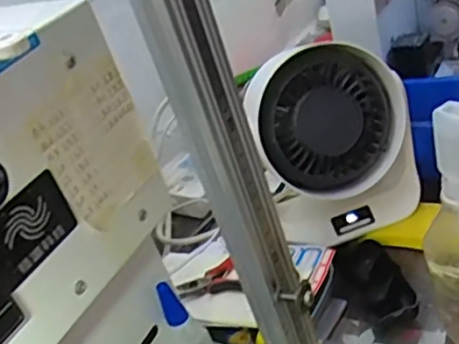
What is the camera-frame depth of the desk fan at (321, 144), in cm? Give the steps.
Edges: (303, 45), (363, 235)
Real span parallel to the image plane ≈ 19.9 cm
Apparent span = sqrt((363 - 303)^2 + (235 - 45)^2) = 199 px
Focal length ≈ 640 px
Depth = focal length * real span / apparent span = 640 * 19.9 / 199 = 64.0 cm
